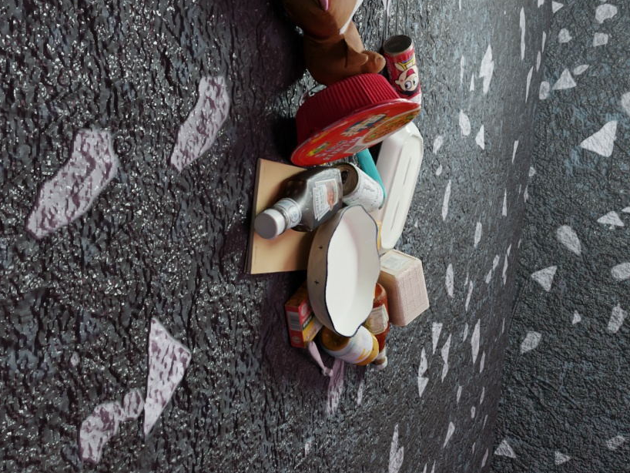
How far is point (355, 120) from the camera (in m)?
0.941
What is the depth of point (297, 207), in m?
0.945
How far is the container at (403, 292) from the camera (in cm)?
135.2
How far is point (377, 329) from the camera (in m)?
1.311
